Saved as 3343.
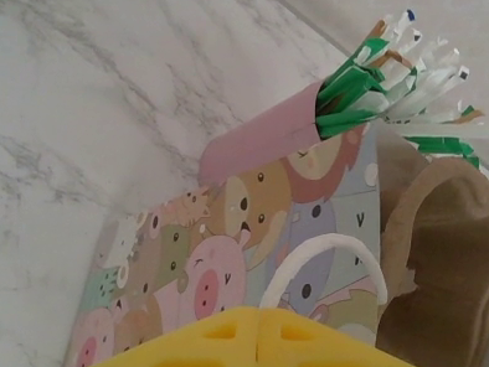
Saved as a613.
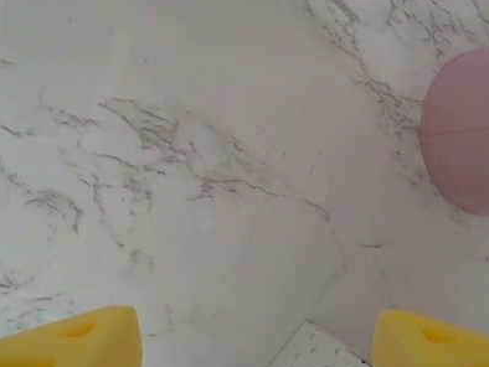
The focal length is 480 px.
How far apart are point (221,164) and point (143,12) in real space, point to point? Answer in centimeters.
Approx. 8.2 cm.
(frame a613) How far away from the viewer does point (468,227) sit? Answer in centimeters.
Approx. 30.1 cm.
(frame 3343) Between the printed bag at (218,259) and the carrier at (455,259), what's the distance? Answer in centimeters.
Approx. 11.5 cm.
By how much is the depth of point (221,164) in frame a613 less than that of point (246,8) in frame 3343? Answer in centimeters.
33.4 cm.
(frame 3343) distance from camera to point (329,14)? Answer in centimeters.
Approx. 65.9 cm.
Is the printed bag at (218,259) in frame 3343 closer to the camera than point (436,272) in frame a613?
Yep.
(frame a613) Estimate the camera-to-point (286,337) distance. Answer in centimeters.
Approx. 26.0 cm.
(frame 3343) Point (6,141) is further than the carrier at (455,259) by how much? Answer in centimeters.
Approx. 13.4 cm.
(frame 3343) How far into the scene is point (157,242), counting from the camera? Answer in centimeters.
Approx. 28.9 cm.
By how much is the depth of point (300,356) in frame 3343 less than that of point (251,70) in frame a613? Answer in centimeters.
18.0 cm.
